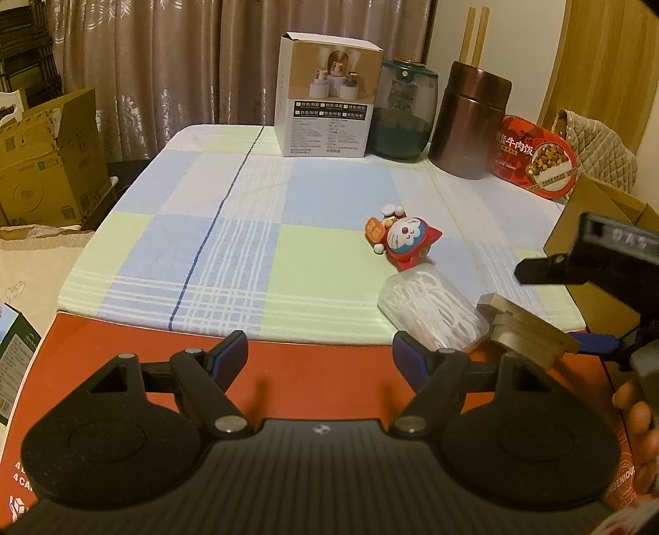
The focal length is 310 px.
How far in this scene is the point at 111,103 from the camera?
1100mm

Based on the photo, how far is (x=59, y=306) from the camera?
0.211 m

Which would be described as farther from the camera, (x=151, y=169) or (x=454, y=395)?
(x=151, y=169)

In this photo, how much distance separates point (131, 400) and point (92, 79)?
169.0cm

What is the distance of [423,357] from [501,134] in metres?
0.556

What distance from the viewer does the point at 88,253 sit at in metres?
0.261

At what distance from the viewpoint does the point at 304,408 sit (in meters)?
0.190

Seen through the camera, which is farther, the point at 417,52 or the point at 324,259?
the point at 417,52

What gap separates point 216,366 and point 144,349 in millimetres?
145

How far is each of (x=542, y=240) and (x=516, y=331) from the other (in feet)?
0.893

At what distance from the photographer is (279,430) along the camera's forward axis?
2.30 inches

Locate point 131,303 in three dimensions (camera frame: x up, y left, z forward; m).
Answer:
(-0.036, 0.164, 0.228)

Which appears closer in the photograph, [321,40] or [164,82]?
[321,40]

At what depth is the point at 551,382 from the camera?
2.56 inches

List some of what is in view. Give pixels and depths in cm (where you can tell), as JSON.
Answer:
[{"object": "plate", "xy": [527, 333], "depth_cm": 18.4}, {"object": "brown canister", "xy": [470, 119], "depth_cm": 42.1}, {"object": "dark green glass jar", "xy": [406, 111]}, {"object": "red food tub", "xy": [536, 161], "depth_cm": 46.7}, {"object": "white product box", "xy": [325, 99], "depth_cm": 39.5}, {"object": "checked tablecloth", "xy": [247, 231], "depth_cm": 31.4}]

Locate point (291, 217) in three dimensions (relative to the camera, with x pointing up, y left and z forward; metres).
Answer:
(0.050, 0.033, 0.339)

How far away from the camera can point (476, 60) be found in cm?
72.2

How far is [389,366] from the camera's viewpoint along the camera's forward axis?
220 millimetres
